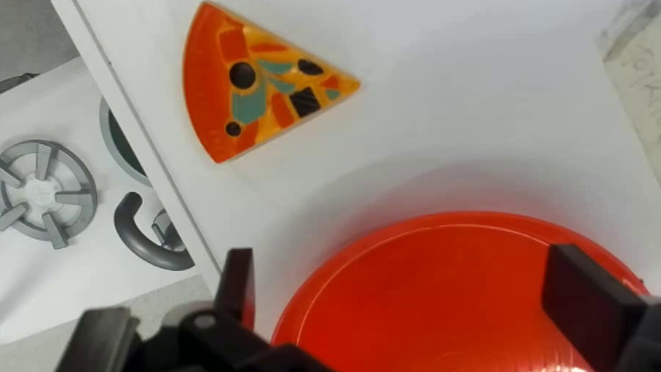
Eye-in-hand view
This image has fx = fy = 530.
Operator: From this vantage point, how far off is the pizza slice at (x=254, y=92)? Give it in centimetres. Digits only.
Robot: 22.5
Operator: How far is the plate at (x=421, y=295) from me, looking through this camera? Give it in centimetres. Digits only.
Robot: 25.5
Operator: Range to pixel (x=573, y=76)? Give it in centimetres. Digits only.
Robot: 22.4
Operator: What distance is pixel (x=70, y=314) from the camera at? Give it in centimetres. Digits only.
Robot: 71.3
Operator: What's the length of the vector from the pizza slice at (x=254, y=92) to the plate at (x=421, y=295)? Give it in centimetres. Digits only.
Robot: 12.3
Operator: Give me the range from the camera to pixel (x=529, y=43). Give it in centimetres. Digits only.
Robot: 22.1
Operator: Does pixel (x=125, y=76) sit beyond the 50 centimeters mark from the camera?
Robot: no
